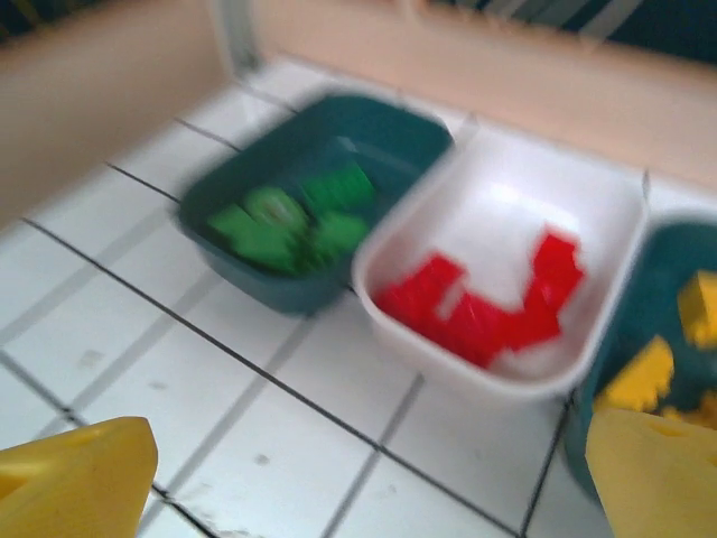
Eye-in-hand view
Input: The white tub @ (504, 202) on the left side of the tool?
[A] Yes
[B] No
Output: [B] No
Input: Determine if the end effector, advanced 0.5 m along its pointing direction, would still be short of the white tub @ (504, 202).
[A] No
[B] Yes
Output: [A] No
